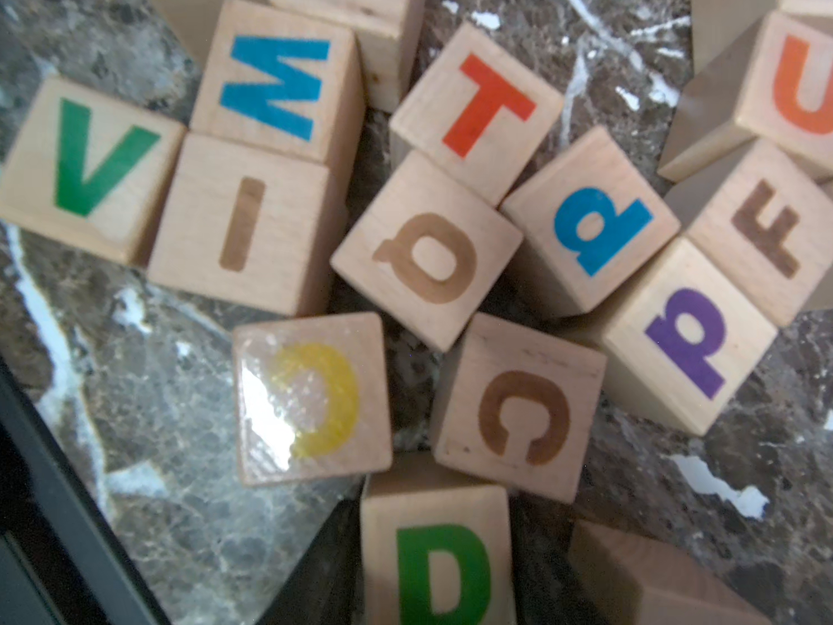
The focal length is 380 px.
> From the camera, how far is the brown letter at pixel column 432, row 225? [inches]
3 inches
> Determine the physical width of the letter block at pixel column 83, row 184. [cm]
3 centimetres
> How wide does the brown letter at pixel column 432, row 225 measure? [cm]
2 centimetres
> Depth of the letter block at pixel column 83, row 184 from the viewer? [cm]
7 centimetres
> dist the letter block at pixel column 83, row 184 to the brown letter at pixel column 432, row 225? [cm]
7 centimetres
